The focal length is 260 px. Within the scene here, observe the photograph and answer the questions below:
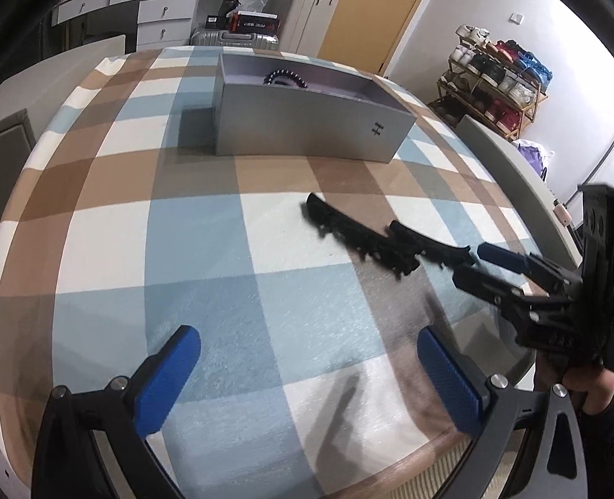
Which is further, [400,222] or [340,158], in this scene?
[340,158]

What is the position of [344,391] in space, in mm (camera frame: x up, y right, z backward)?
(-74, 19, -118)

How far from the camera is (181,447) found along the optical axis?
7.9 centimetres

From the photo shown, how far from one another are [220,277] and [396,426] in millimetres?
130

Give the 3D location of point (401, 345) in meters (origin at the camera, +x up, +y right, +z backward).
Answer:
(-0.059, 0.058, -0.142)

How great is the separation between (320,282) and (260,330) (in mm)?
47

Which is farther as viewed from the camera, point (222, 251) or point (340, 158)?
point (340, 158)

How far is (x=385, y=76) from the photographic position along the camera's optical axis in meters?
2.025

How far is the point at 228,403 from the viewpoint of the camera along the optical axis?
9.9cm

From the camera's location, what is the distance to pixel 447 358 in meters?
0.078

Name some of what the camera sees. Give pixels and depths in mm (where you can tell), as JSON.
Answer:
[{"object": "shoe rack", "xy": [499, 73]}, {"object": "checked cloth", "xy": [224, 264], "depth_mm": 139}, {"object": "grey open box", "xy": [308, 127], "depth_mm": 193}, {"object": "dark bead bracelet", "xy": [286, 74]}]

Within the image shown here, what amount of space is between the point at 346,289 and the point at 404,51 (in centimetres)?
266.9

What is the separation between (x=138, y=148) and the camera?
171 mm

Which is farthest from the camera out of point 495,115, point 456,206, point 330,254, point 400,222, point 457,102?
point 457,102

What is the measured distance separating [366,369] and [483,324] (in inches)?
4.93

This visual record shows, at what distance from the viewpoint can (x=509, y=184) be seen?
38.6cm

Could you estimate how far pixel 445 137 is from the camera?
1.345 feet

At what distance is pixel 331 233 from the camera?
17.6cm
